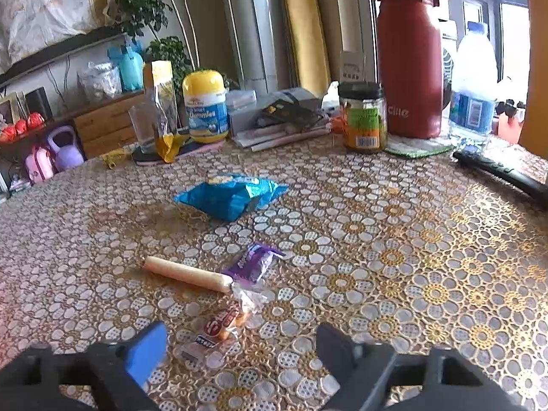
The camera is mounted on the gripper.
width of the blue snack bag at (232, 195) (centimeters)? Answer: 3.4 centimeters
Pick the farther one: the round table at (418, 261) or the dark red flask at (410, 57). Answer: The dark red flask
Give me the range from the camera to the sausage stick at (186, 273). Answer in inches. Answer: 8.8 inches
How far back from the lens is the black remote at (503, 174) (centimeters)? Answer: 26.5 centimeters
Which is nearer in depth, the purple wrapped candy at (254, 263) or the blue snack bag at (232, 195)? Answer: The purple wrapped candy
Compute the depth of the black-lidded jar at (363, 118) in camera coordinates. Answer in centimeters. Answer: 33.6 centimeters
